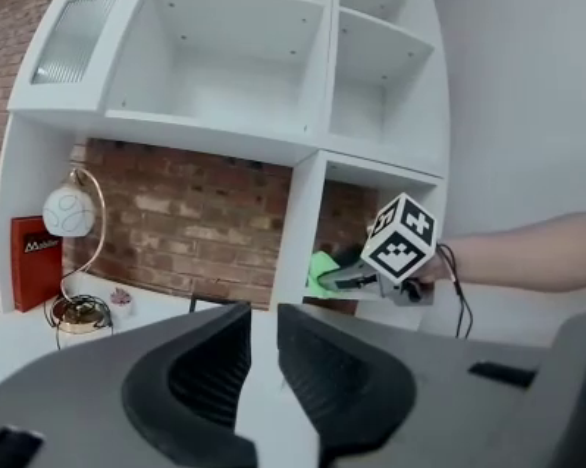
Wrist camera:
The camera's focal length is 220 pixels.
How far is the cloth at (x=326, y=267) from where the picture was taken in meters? 0.385 m
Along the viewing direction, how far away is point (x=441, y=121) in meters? 0.410 m
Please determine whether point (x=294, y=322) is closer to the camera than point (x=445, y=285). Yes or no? yes
